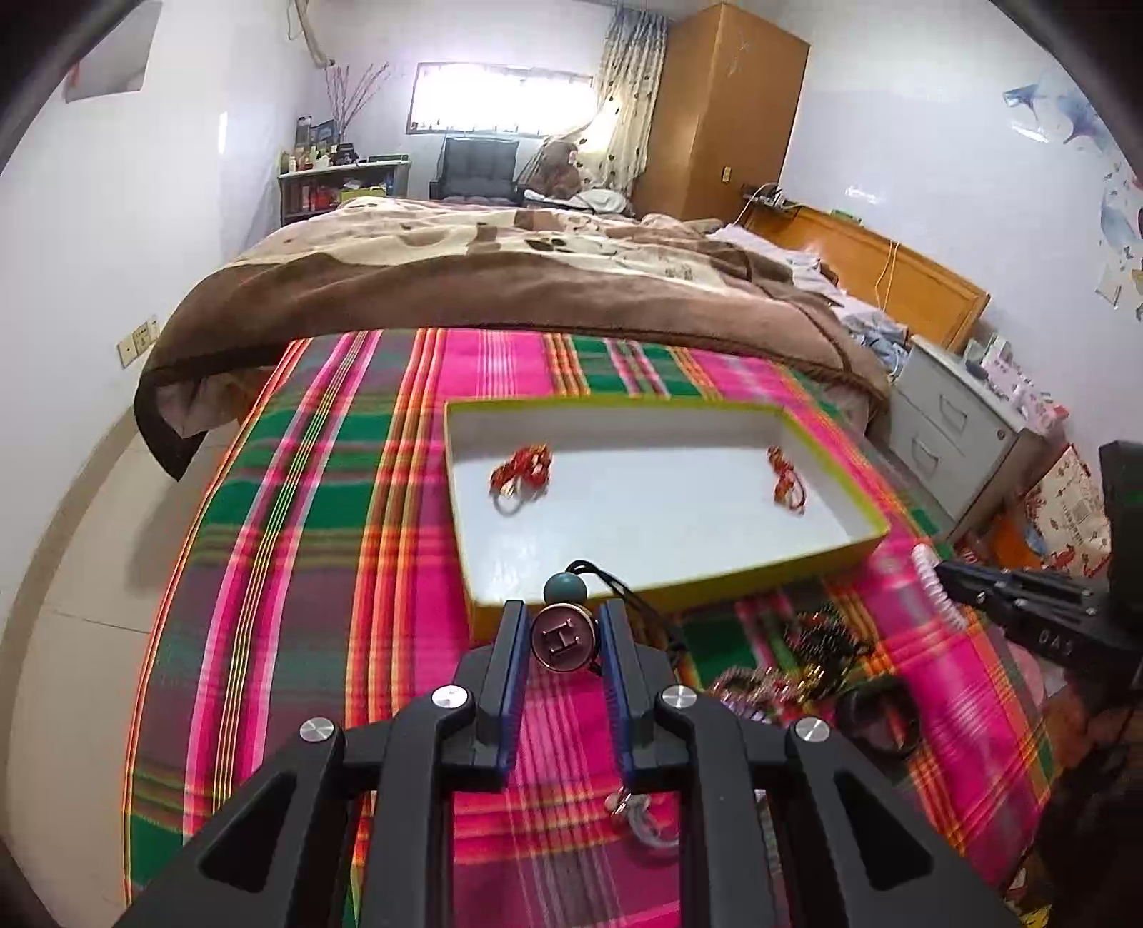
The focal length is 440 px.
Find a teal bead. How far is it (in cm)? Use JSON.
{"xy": [565, 587], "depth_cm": 13.1}
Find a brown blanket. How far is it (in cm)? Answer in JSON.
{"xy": [383, 262], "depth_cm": 68.9}
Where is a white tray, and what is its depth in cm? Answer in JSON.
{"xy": [661, 491], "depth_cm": 28.2}
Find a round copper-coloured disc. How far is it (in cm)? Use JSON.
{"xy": [565, 639], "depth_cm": 12.2}
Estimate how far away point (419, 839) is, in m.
0.043
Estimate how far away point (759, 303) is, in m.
0.948
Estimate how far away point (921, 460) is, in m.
0.854
